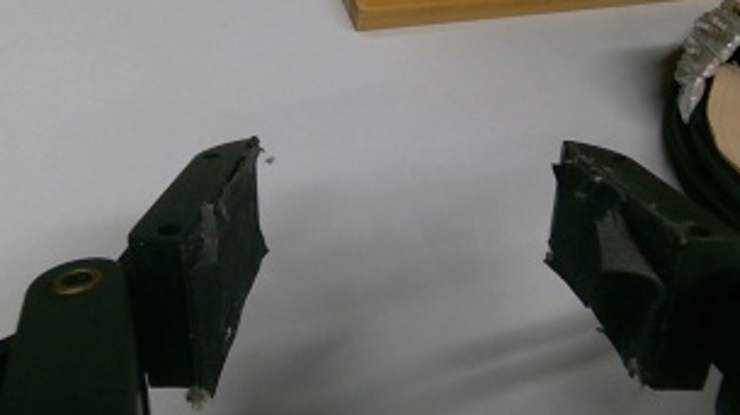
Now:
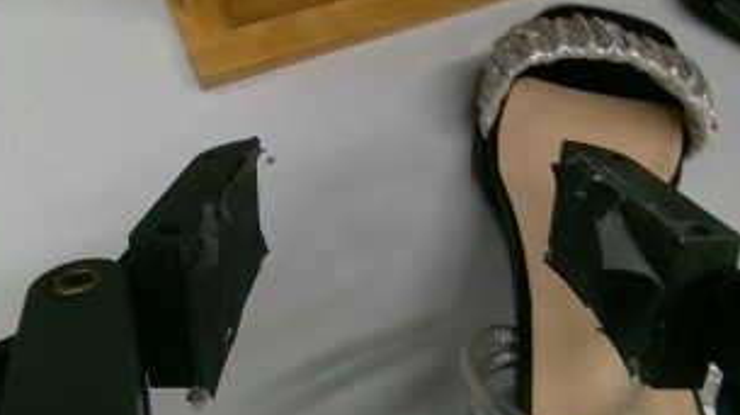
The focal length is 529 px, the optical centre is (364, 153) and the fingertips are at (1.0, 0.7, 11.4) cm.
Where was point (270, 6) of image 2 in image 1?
out of view
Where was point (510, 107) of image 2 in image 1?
[717, 92]
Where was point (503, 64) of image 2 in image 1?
[721, 32]
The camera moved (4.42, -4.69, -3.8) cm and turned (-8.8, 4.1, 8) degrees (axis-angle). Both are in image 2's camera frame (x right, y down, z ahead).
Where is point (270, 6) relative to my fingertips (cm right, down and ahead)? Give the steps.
In image 1: out of view, so can't triangulate
Depth by eye ≈ 24.3 cm
Right of the camera = (x − centre x) × depth ÷ focal length = (270 − 364) × 24.3 ÷ 529 = -4.3 cm
Down from the camera = (y − centre y) × depth ÷ focal length = (6 − 153) × 24.3 ÷ 529 = -6.8 cm
From the fingertips = (right, down, depth) − fingertips = (-4.3, -6.8, 24.3) − (1.0, 0.7, 11.4) = (-5.3, -7.5, 12.9) cm
Between the fingers? no
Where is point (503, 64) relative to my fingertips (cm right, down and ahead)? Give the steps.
In image 1: (721, 32)
Lens distortion: small
With the camera's turn undone = (721, 32) rotated by (8.8, -4.1, -8) degrees = (660, -97)
Parallax in y = -97 − 64 = -161 px
Pixels from centre = -97 − 153 = -250 px
Depth = (focal length × move down − pixels from centre × move ahead) ÷ parallax = (529 × (-4.69) − (-250) × (-3.8)) ÷ (-161) = (-2481.01 − 950) ÷ (-161) = -3431.01 ÷ (-161) = 21.3 cm
Right of the camera = (x − centre x) × depth ÷ focal length = (503 − 364) × 21.3 ÷ 529 = 5.6 cm
Down from the camera = (y − centre y) × depth ÷ focal length = (64 − 153) × 21.3 ÷ 529 = -3.6 cm
From the fingertips = (right, down, depth) − fingertips = (5.6, -3.6, 21.3) − (1.0, 0.7, 11.4) = (4.6, -4.3, 9.9) cm
Between the fingers? no
